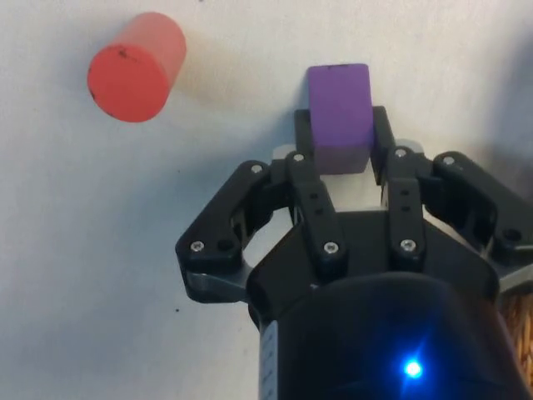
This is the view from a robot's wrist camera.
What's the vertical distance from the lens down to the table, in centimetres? around 24.2 cm
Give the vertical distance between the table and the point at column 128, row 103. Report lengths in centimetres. around 6.1 cm
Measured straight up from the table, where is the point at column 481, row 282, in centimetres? around 14.2 cm
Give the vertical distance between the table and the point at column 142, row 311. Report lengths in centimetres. around 0.0 cm
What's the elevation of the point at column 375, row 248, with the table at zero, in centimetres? around 12.7 cm
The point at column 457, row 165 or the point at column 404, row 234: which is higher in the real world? the point at column 404, row 234
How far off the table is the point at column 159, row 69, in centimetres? around 6.1 cm
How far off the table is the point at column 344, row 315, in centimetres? around 15.8 cm
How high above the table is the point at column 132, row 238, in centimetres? around 0.0 cm
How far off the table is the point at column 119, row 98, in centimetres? around 6.1 cm
